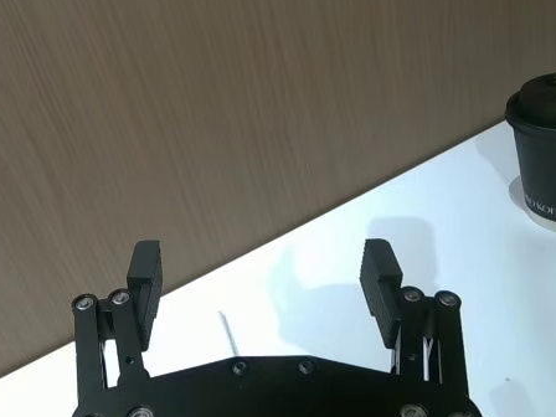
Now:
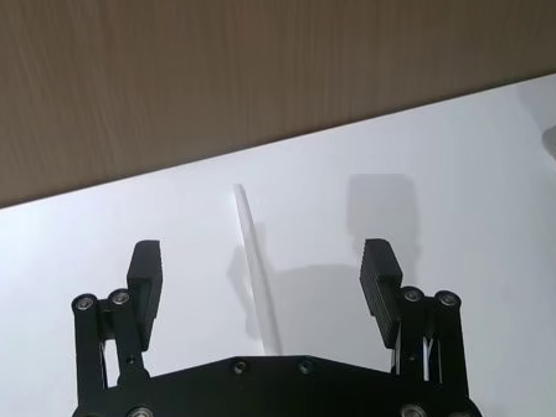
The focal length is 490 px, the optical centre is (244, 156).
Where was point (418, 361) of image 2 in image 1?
on the gripper
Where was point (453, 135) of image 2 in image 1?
[423, 206]
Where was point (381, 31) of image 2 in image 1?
[329, 121]
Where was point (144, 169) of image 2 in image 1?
hidden
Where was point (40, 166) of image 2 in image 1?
[15, 329]
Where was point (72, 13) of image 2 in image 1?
[21, 175]
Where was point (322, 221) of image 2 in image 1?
[306, 331]
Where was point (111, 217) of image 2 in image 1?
hidden
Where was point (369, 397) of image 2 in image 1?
on the gripper
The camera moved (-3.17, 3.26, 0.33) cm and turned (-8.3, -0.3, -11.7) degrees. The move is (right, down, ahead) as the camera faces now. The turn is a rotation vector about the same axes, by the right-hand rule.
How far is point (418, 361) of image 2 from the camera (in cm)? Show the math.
In image 1: it moves with the camera, so can't triangulate
Estimated depth ~ 14.1 cm
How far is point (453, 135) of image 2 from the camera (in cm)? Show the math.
In image 1: (423, 206)
Lens distortion: small
Corrected for the turn = (423, 206) rotated by (8.3, 0.3, 11.7) degrees = (418, 171)
Shift in y = 171 - 135 = 36 px
Pixels from centre = 171 - 156 = 15 px
Depth = (focal length * move down - pixels from centre * move ahead) / shift = (490 * 3.26 - 15 * 0.33) / 36 = (1597.4 - 4.95) / 36 = 1592.45 / 36 = 44.2 cm
